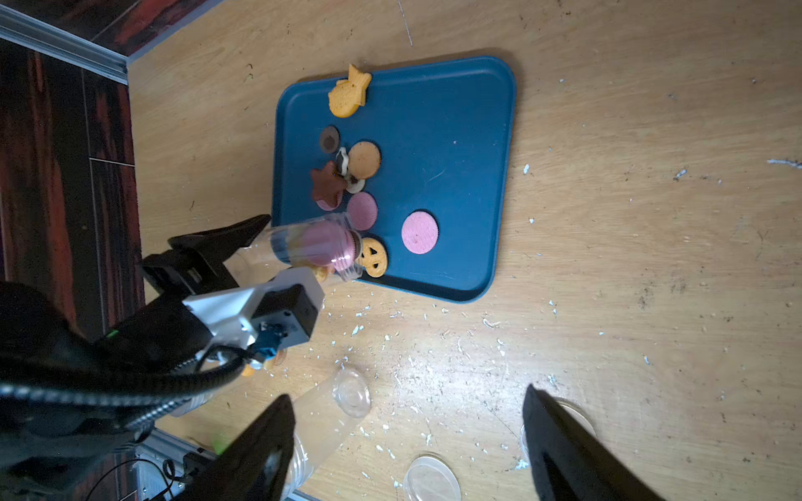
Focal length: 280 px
From the orange fish-shaped cookie, the jaws are off to the right as seen in the photo.
Relative to the lid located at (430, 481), the gripper is on the left.
The gripper is, relative to the blue tray located at (435, 117) in this image, on the left.
Sliding the lid over to the blue tray located at (435, 117) would move it in the image in this vertical direction: up.
